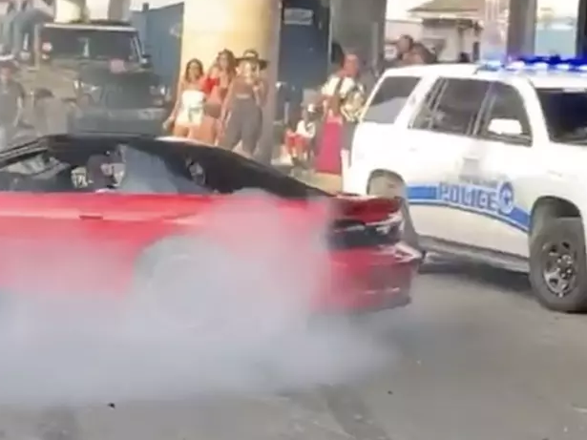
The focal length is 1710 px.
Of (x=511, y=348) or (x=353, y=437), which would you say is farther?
(x=511, y=348)

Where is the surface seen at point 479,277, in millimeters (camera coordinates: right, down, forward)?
(1662, 511, 15207)

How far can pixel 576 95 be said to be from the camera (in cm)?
1376

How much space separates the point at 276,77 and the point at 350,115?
23.0 feet

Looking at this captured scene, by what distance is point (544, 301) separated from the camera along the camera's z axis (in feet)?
43.1

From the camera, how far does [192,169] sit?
11002mm

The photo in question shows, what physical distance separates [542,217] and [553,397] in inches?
147

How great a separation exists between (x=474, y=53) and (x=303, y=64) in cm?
1114

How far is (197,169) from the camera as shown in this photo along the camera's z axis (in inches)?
434

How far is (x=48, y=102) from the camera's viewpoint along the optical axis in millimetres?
24640

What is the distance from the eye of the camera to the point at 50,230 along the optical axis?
10.7 metres

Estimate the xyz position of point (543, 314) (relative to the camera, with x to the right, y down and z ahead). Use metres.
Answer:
(1.90, 0.72, 12.89)

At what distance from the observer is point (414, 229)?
1452 cm

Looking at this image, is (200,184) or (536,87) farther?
(536,87)

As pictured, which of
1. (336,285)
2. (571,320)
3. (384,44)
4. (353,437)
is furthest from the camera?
(384,44)

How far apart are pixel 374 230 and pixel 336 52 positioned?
26029 mm

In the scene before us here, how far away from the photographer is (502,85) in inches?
553

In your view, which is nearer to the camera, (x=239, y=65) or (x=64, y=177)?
(x=64, y=177)

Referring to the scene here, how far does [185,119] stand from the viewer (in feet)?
67.3

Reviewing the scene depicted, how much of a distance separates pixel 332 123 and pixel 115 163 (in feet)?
35.1

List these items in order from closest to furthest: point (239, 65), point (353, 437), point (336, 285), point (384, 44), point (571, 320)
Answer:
point (353, 437), point (336, 285), point (571, 320), point (239, 65), point (384, 44)

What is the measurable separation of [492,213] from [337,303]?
336 centimetres

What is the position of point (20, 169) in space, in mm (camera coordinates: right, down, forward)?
(-1769, -328, 11125)
